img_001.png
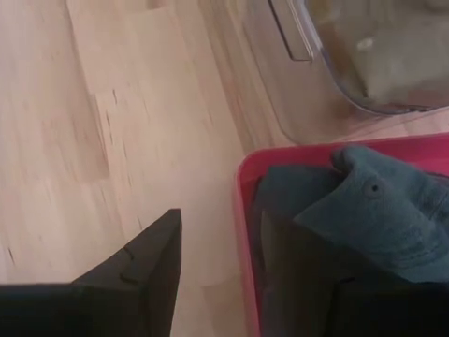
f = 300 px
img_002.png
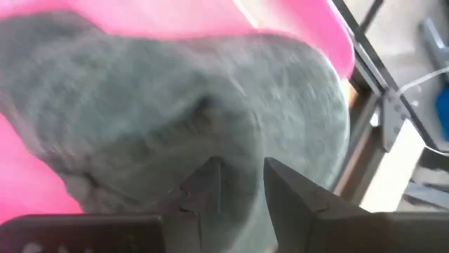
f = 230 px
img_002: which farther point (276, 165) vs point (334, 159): point (334, 159)
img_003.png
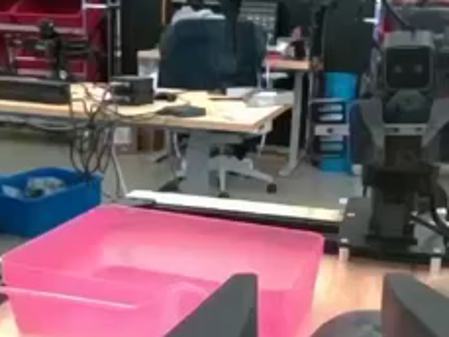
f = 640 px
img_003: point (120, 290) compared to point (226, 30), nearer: point (120, 290)
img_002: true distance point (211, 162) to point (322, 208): 5 centimetres
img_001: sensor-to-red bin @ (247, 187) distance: 20 centimetres
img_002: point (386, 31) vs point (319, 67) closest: point (319, 67)
